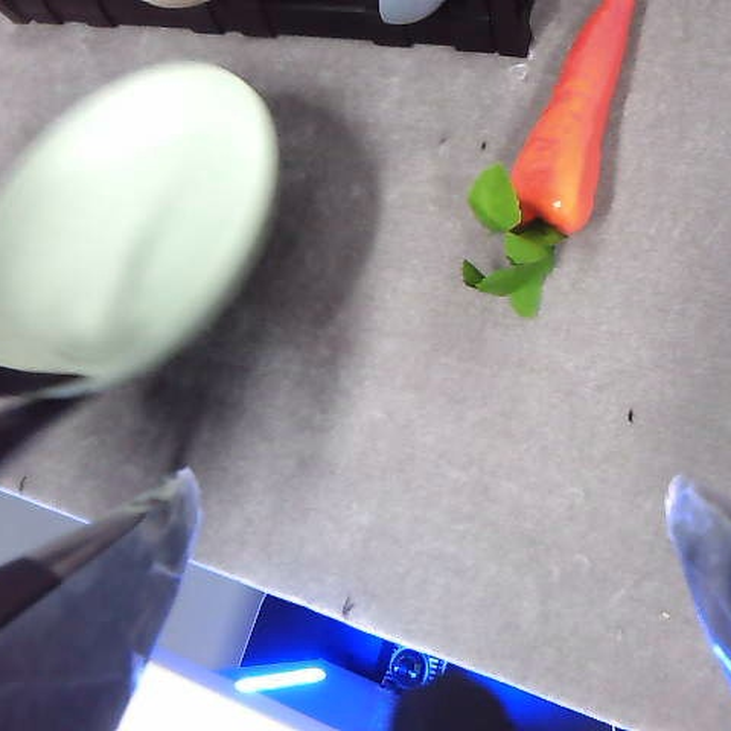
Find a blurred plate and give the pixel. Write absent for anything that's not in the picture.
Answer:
(122, 220)
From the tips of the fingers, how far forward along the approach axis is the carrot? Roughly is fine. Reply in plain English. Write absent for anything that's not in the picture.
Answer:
Close to 0.23 meters.
